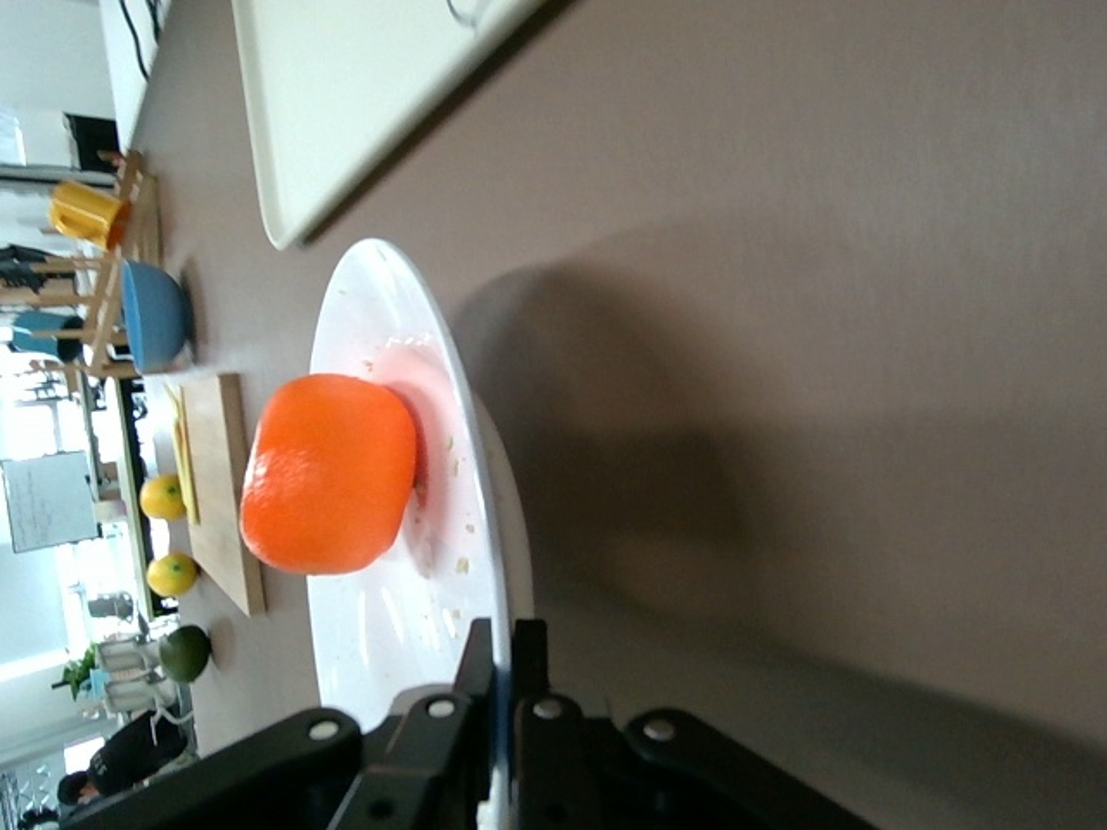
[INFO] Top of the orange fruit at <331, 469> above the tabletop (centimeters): 8.8
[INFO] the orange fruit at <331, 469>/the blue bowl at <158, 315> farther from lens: blue bowl
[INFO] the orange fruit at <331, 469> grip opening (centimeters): 5.8
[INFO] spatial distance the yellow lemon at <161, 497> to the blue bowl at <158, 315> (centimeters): 26.7
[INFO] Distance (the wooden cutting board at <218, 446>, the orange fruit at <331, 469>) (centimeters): 48.2
